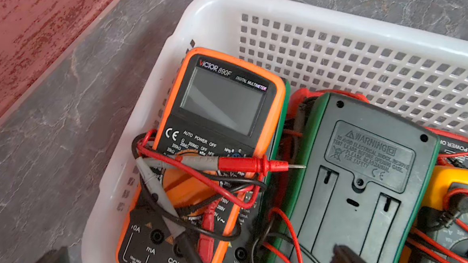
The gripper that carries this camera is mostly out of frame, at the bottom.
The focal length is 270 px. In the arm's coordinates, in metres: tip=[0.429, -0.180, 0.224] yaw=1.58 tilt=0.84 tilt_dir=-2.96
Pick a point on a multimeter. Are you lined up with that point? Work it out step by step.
Multimeter: at (223, 111)
Where the gripper would land, going straight down: (224, 240)
Gap right in the picture ≈ 0.003 m
Gap up in the picture ≈ 0.082 m
Picture right, in the arm's axes = (cos(yaw), sin(yaw)) = (cos(1.58), sin(1.58)) = (-0.009, 1.000)
Picture up, in the arm's axes = (-sin(yaw), cos(yaw)) = (-1.000, -0.009)
Move = gap right · picture right + gap up · picture up = 0.003 · (-0.009, 1.000) + 0.082 · (-1.000, -0.009) = (-0.082, 0.002) m
Goal = tip + move = (0.429, -0.180) + (-0.082, 0.002) = (0.347, -0.178) m
Length of the move = √((-0.082)² + 0.002²) = 0.082 m
Lined up (within 0.02 m)? 0.082 ≥ 0.02, so no
